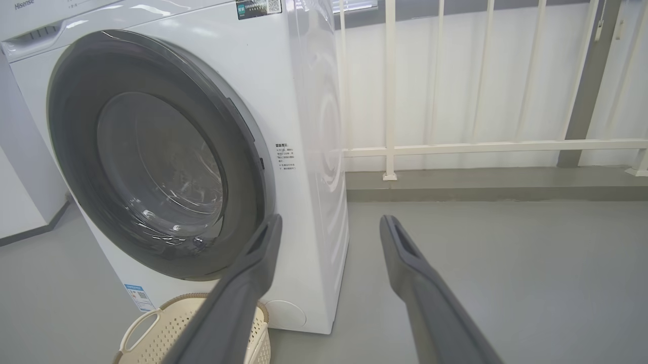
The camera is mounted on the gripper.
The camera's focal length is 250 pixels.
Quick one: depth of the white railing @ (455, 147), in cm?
around 107.4 cm
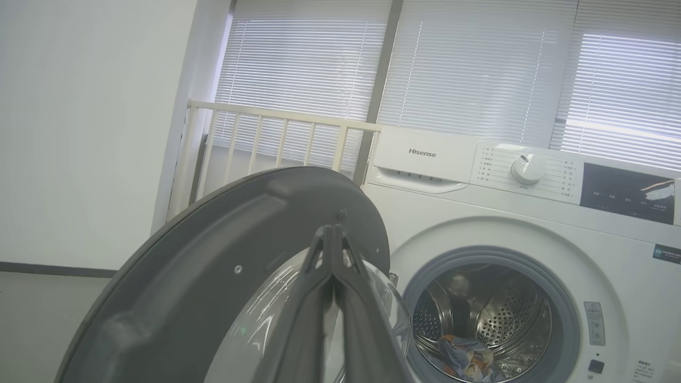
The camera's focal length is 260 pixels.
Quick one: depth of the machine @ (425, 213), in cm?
around 49.1 cm
